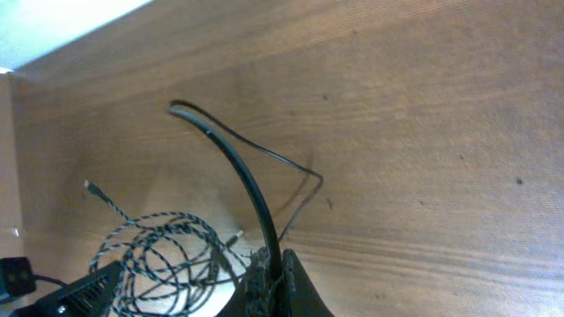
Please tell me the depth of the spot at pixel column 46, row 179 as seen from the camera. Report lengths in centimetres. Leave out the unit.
68.9

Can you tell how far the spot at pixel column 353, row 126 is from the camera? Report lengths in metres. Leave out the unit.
0.329

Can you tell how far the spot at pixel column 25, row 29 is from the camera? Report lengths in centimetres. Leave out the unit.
55.3

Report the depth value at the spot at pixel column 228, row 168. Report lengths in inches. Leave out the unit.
16.5

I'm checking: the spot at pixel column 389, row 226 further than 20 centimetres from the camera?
Yep.

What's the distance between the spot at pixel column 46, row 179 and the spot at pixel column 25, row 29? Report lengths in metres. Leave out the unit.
0.339

